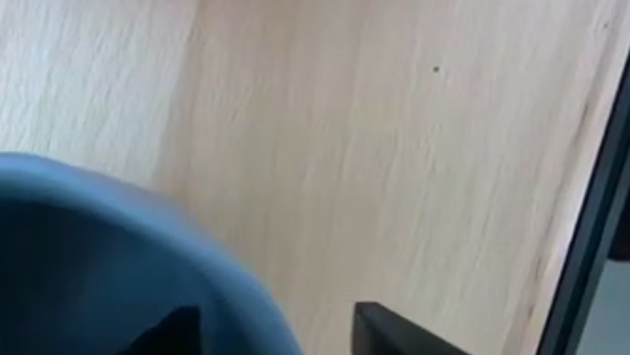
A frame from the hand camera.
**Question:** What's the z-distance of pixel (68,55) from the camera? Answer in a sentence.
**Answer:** The camera is 5.9 inches from pixel (68,55).

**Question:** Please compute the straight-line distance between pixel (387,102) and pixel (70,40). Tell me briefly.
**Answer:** 3.3 inches or so.

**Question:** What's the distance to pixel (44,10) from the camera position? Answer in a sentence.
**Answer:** Its depth is about 5.8 inches.

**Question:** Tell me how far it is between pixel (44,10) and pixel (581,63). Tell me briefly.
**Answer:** 5.6 inches

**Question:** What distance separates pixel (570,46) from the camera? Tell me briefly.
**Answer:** 7.0 inches.

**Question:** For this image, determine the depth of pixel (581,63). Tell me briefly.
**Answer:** Depth: 7.1 inches.

